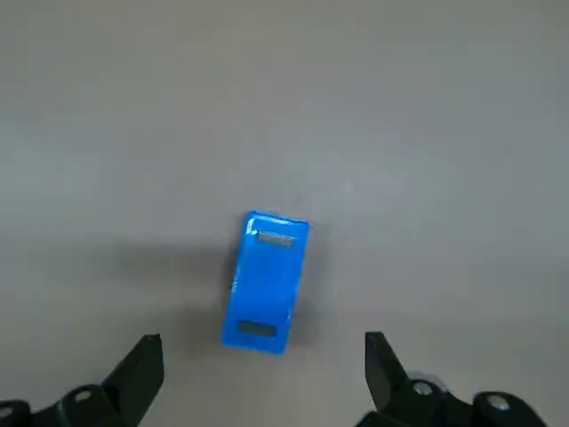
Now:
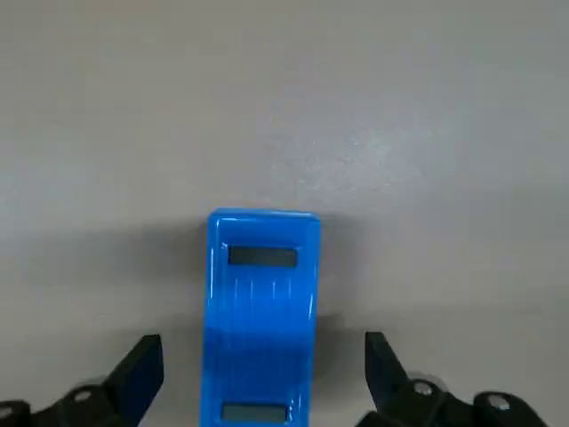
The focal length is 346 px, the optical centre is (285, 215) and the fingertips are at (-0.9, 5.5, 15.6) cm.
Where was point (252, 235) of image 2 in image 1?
[270, 228]
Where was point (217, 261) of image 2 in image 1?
[249, 242]
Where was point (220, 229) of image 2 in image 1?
[252, 222]
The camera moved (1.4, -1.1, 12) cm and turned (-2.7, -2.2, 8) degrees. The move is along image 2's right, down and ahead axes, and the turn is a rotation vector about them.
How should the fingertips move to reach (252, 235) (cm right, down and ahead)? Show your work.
Match in image 1: (270, 228)
Lens distortion: small
Corrected for the turn = (270, 228) rotated by (2.7, 2.2, -8) degrees = (284, 213)
Disparity in x = 284 - 252 = 32 px
Pixels from centre = 284 - 285 = -1 px
Depth = (focal length * move right - pixels from centre * move ahead) / disparity = (346 * 1.4 - (-1) * 12) / 32 = (484.4 - (-12)) / 32 = 496.4 / 32 = 15.5 cm
Right of the camera = (x - centre x) * depth / focal length = (252 - 285) * 15.5 / 346 = -1.5 cm
Down from the camera = (y - centre y) * depth / focal length = (235 - 215) * 15.5 / 346 = 0.9 cm
From the fingertips = (right, down, depth) - fingertips = (-1.5, 0.9, 15.5) - (-0.9, 5.5, 15.6) = (-0.6, -4.6, -0.1) cm
Between the fingers? no
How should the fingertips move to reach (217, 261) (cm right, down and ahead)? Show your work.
Match in image 1: (249, 242)
Lens distortion: small
Corrected for the turn = (249, 242) rotated by (2.7, 2.2, -8) degrees = (265, 229)
Disparity in x = 265 - 217 = 48 px
Pixels from centre = 265 - 285 = -20 px
Depth = (focal length * move right - pixels from centre * move ahead) / disparity = (346 * 1.4 - (-20) * 12) / 48 = (484.4 - (-240)) / 48 = 724.4 / 48 = 15.1 cm
Right of the camera = (x - centre x) * depth / focal length = (217 - 285) * 15.1 / 346 = -3.0 cm
Down from the camera = (y - centre y) * depth / focal length = (261 - 215) * 15.1 / 346 = 2.0 cm
From the fingertips = (right, down, depth) - fingertips = (-3.0, 2.0, 15.1) - (-0.9, 5.5, 15.6) = (-2.1, -3.5, -0.5) cm
Between the fingers? no
